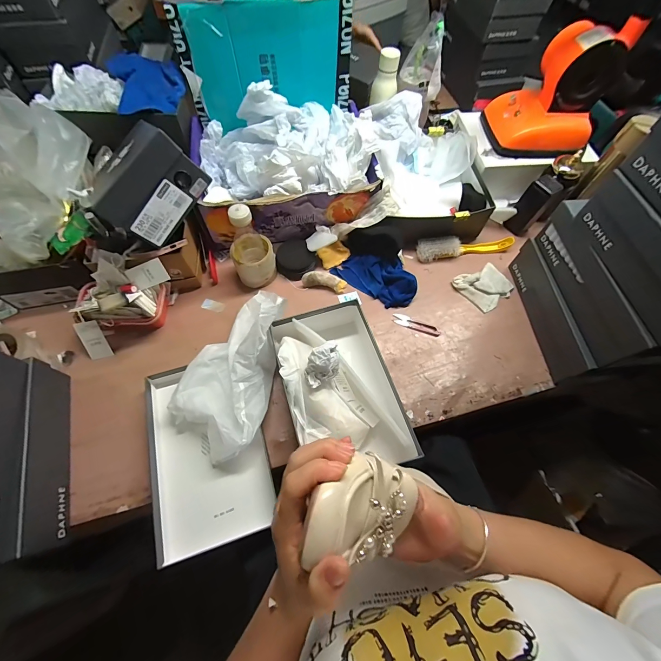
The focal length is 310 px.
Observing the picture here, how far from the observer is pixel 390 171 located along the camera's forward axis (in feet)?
2.29

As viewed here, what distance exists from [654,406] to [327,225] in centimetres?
95.4

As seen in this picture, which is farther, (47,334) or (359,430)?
(47,334)

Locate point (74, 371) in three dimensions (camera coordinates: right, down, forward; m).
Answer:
(-0.504, 0.080, 0.608)

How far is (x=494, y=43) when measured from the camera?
0.84m

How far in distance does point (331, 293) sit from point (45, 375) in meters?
0.55

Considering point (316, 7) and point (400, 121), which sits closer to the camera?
point (316, 7)

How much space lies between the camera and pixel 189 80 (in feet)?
2.24

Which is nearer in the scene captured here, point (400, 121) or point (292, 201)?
point (292, 201)

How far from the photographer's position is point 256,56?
647mm

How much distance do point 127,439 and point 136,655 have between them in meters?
0.83

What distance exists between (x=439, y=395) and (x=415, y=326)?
0.15m

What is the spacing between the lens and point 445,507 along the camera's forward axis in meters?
0.28

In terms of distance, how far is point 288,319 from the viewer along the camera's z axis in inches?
22.62

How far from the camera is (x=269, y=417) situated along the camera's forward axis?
0.57 m

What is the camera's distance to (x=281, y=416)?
0.57 meters

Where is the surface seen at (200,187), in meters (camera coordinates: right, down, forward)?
(-0.222, -0.243, 0.527)

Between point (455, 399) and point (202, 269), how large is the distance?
60.9 centimetres

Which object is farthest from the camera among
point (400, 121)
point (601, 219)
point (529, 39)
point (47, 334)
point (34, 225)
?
point (529, 39)

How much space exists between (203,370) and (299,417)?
0.20 meters

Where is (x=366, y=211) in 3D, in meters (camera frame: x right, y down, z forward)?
(0.082, -0.272, 0.705)

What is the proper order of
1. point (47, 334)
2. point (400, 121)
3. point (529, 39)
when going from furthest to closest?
point (529, 39) → point (400, 121) → point (47, 334)

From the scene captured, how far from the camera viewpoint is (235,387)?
524 millimetres
